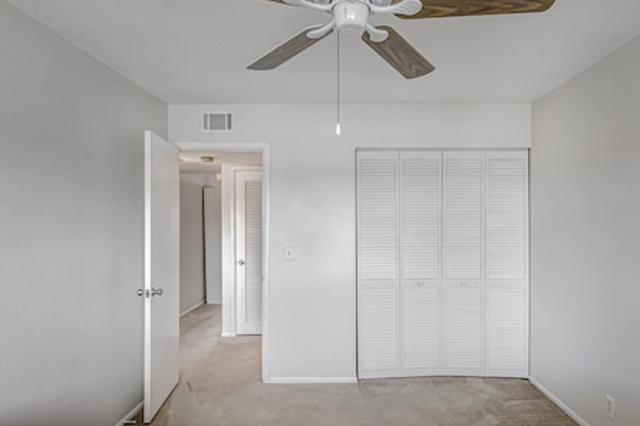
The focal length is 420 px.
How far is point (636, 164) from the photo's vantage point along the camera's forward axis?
6.88 ft

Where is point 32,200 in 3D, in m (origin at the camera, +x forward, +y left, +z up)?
(2.08, 1.34, 0.06)

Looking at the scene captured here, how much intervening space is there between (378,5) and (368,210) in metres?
2.40

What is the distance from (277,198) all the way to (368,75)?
1321mm

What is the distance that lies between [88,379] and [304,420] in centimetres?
135

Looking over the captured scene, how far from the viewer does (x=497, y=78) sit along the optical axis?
9.18 feet

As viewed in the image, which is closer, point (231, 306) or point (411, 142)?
point (411, 142)

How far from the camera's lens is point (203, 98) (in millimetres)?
3455

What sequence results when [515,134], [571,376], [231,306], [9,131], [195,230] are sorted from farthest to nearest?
[195,230], [231,306], [515,134], [571,376], [9,131]

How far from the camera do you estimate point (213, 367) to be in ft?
13.1

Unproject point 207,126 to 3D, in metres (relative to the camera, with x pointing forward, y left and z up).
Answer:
(3.64, 0.94, 0.73)

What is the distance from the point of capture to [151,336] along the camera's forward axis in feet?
9.27

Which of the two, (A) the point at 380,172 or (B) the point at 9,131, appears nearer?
(B) the point at 9,131

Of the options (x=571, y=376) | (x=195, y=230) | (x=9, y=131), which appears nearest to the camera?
(x=9, y=131)

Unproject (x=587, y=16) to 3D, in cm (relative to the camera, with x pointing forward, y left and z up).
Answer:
(188, -127, 93)

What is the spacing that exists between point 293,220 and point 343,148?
0.74 metres

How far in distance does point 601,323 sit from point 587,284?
0.26 metres

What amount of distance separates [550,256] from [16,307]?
3302mm

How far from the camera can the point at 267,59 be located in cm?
166

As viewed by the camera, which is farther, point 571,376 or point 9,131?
point 571,376

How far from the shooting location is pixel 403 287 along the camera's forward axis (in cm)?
357

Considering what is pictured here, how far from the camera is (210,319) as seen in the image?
591 centimetres

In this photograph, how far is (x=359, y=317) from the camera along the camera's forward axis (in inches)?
141
